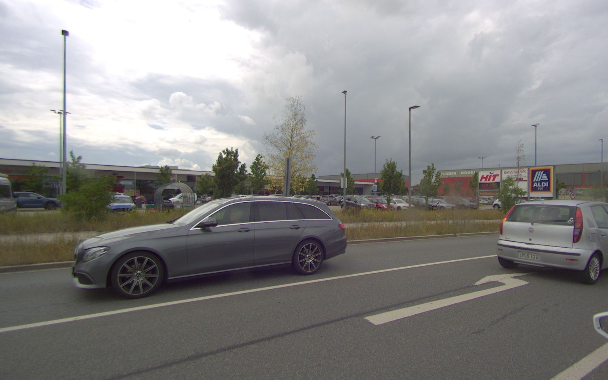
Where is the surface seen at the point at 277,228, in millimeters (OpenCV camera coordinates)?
(-529, 645, 5710)

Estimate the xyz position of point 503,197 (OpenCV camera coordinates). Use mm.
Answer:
(16398, 388, 25925)

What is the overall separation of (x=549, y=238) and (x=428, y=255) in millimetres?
2808

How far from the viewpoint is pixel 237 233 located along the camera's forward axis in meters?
5.31

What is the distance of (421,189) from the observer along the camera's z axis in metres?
31.7

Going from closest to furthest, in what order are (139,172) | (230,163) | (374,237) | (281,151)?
(374,237)
(281,151)
(230,163)
(139,172)

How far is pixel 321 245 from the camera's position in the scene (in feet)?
20.1

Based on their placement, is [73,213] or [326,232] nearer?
[326,232]

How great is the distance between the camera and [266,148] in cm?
1793

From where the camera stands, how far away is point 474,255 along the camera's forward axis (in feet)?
26.4

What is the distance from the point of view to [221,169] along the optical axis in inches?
850

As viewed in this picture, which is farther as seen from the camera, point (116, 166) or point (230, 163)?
point (116, 166)

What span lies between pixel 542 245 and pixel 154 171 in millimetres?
66469

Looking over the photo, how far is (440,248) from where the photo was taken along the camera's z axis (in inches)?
365

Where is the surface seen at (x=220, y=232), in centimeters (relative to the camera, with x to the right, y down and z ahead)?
(-142, 64, 518)

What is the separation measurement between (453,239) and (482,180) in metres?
28.5

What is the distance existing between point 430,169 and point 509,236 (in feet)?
86.8

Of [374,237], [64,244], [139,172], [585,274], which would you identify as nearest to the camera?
[585,274]

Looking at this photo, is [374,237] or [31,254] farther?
[374,237]

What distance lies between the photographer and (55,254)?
7369mm

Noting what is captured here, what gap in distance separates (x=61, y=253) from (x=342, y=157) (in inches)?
889

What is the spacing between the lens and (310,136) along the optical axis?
59.3 ft

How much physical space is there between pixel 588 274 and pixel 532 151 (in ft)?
137
